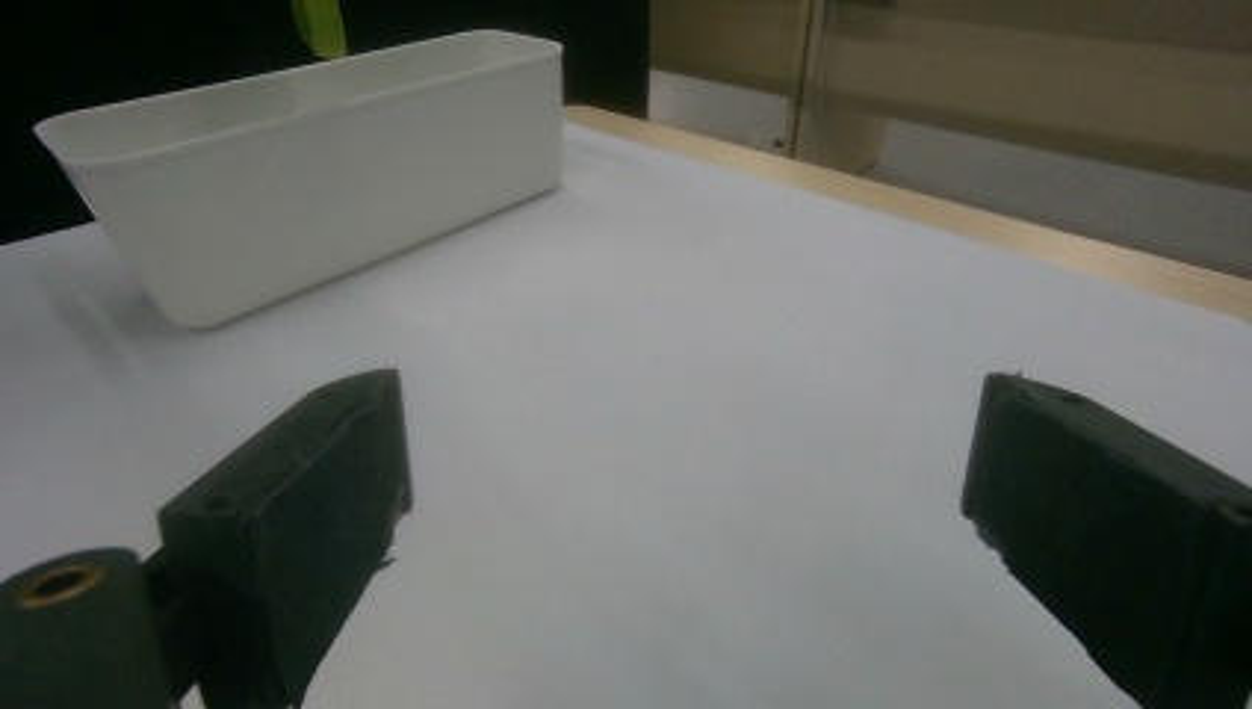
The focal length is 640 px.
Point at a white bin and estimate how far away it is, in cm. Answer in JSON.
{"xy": [264, 181], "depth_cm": 31.6}
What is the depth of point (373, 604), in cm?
20.7
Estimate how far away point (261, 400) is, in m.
0.291
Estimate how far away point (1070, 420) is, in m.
0.075
